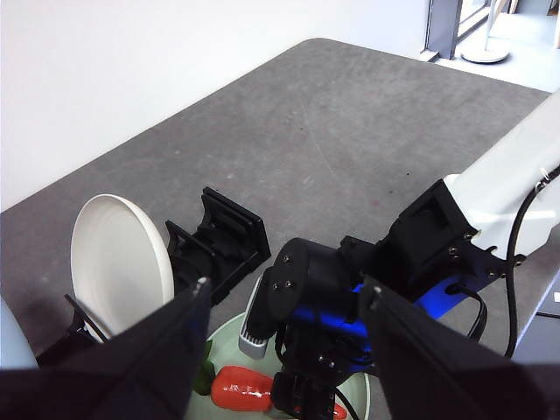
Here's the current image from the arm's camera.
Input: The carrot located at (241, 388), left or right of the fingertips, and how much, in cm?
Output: 4 centimetres left
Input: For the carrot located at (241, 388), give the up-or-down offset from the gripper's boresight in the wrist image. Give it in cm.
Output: 23 centimetres down
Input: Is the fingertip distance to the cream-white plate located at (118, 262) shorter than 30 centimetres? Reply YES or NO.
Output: NO
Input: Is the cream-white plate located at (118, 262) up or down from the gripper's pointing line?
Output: down
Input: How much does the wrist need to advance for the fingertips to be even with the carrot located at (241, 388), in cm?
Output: about 19 centimetres
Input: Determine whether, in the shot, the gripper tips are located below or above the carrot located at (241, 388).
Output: above
